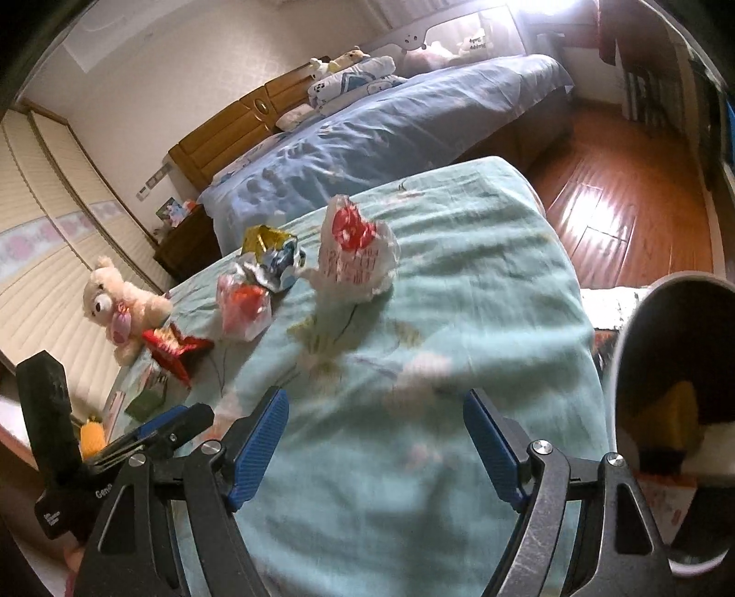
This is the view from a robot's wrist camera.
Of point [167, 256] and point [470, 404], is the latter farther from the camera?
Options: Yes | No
No

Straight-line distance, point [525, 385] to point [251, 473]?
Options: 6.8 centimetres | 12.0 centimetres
12.0 centimetres

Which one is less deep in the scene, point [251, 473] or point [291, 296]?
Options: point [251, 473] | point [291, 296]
point [251, 473]

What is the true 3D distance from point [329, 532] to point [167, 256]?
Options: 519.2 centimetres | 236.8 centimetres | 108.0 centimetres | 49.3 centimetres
236.8 centimetres

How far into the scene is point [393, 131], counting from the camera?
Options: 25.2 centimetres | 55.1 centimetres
55.1 centimetres

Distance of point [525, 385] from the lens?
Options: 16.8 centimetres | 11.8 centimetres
11.8 centimetres

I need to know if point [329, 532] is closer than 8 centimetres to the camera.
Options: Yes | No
No

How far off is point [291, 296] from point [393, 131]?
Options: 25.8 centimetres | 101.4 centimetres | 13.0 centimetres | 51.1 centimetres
51.1 centimetres

